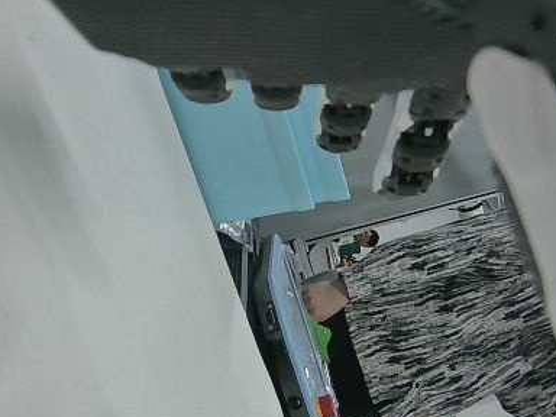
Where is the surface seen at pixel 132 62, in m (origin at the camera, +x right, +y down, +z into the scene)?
(-0.098, -0.098, 0.460)

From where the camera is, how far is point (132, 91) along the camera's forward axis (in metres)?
0.442

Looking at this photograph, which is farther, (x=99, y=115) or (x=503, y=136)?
(x=99, y=115)

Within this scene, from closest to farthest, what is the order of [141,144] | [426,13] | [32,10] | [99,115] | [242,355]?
[426,13] → [32,10] → [99,115] → [141,144] → [242,355]

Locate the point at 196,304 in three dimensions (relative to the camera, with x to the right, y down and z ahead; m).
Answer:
(-0.056, 0.066, 0.457)

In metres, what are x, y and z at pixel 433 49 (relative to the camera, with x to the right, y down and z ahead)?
(0.020, -0.020, 0.086)

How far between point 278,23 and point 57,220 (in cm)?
21.6

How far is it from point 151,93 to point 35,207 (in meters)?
0.243

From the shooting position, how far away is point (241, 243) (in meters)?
0.813

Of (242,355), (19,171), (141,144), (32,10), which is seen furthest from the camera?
(242,355)

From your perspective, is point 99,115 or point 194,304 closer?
point 99,115

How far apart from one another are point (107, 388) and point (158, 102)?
27.1 cm

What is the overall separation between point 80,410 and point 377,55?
0.210m

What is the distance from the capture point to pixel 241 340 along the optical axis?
1.853 ft

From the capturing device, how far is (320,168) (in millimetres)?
560

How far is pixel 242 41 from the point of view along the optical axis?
88 millimetres

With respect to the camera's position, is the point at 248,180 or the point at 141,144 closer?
the point at 141,144

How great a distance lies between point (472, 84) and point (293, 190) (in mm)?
480

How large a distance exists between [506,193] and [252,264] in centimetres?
74.6

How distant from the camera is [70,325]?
0.866ft

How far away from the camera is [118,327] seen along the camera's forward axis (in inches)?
12.25

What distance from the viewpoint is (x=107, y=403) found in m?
0.278

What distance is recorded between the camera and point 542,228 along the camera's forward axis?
0.087m
